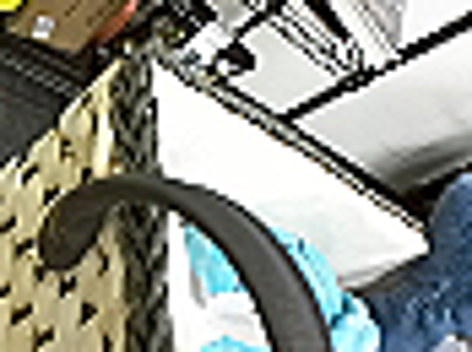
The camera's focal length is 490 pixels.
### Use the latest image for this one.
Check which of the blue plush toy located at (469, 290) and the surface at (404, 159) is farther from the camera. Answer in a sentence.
I'd go with the surface at (404, 159).

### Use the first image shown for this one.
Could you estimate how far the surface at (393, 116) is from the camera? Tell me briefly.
169.5 centimeters or so.

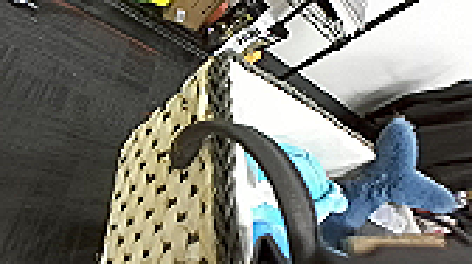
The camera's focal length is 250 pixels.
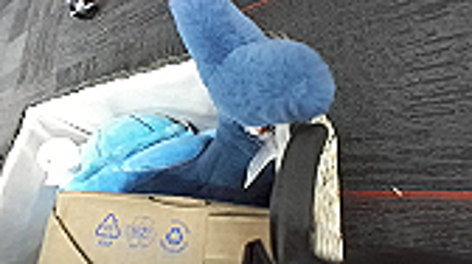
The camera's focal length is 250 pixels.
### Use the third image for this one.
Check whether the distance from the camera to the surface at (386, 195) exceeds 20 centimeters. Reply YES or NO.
YES

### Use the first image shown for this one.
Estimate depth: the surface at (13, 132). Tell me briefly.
About 100.6 centimeters.

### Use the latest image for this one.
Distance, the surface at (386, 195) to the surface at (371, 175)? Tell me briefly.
Estimated: 2.5 centimeters.

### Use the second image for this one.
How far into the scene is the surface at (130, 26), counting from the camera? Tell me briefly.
About 103.6 centimeters from the camera.

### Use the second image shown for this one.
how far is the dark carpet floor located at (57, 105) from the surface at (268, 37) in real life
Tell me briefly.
Roughly 75.0 centimeters.

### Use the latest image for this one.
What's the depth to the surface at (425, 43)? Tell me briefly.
Approximately 28.6 centimeters.

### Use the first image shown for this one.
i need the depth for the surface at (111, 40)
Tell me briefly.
Roughly 88.6 centimeters.

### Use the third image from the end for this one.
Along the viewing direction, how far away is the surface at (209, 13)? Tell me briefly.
Maybe 82.8 centimeters.

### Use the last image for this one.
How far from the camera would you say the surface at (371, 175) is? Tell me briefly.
Around 28.7 centimeters.

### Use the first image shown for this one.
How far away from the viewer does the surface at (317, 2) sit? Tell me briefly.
Estimated at 86.5 centimeters.

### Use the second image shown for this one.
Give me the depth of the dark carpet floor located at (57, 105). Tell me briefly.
Roughly 78.8 centimeters.

